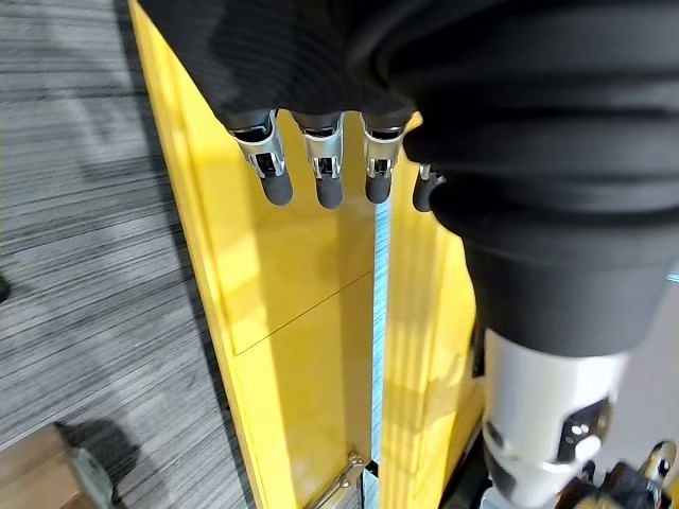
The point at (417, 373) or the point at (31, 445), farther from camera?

the point at (31, 445)

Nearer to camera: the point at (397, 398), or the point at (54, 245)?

the point at (397, 398)

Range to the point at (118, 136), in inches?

22.8 in

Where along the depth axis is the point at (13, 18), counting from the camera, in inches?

17.7 in

